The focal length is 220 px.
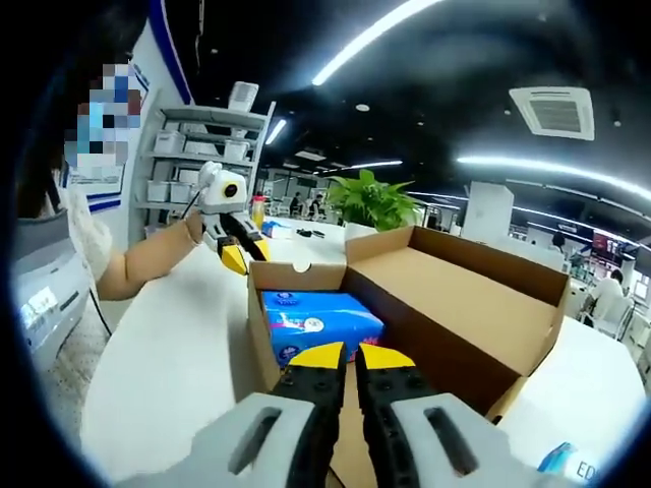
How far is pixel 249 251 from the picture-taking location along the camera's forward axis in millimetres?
310

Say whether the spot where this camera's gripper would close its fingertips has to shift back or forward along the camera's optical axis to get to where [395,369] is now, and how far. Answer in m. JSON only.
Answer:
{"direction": "back", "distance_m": 0.050}

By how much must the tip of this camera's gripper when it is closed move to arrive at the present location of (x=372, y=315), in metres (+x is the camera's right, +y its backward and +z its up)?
(0.025, -0.128, -0.029)

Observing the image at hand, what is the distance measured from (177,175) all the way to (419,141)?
4.72 metres

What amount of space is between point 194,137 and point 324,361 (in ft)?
13.91

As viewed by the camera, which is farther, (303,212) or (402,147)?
(303,212)

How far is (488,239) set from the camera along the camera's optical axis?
14.421 feet

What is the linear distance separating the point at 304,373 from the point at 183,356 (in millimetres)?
202

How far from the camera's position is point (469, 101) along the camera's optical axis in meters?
1.89

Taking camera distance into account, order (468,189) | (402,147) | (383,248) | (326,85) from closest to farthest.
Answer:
1. (383,248)
2. (326,85)
3. (402,147)
4. (468,189)

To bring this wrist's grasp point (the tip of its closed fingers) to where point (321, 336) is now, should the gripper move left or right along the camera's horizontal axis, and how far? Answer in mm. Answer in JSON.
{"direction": "left", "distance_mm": 33}

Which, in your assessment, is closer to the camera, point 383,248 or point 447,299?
point 447,299

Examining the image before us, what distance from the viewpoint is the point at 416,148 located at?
3995 millimetres

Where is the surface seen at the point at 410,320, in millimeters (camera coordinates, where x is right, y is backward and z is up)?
(74, -218, -80)

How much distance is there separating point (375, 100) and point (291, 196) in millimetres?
3554

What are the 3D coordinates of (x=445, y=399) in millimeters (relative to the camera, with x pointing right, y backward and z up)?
(34, -53, -51)

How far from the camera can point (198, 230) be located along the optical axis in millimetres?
321

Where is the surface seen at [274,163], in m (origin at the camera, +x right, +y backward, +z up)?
(-1.861, -5.232, 2.288)

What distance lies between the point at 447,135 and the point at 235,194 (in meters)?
3.87

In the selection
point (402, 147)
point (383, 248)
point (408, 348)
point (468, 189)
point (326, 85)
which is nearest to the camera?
point (408, 348)

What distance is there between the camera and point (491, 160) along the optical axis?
3059mm

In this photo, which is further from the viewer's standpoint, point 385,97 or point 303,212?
point 303,212

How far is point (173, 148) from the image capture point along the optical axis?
1696 mm

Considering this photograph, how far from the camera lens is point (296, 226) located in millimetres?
1420

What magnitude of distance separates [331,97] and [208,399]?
3.69 m

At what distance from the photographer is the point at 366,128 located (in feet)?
12.13

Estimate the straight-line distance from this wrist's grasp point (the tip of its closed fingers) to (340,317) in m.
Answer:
0.11
